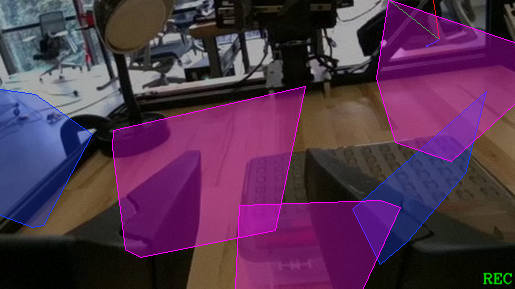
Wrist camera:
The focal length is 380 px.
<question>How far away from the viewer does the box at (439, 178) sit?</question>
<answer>11.7 inches.</answer>
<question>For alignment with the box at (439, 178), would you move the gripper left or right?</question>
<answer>Right.</answer>
